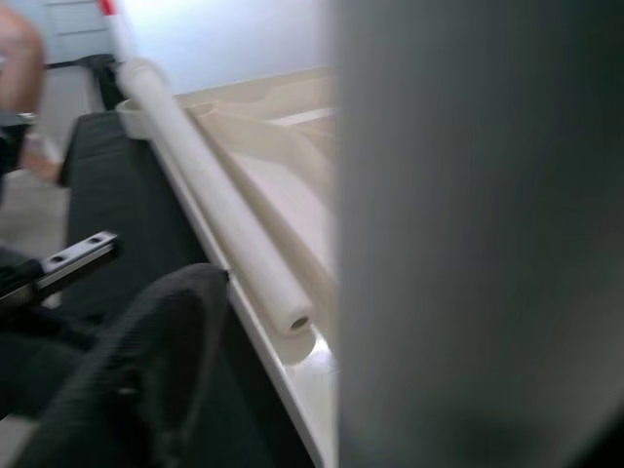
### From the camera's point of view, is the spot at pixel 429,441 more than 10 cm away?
no

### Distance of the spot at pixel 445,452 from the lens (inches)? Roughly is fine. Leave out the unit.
3

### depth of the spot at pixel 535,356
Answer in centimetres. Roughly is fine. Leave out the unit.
5

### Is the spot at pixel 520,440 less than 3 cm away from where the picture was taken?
no

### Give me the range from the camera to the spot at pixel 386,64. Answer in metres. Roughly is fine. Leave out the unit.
0.05

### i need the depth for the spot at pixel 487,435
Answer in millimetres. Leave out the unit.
69

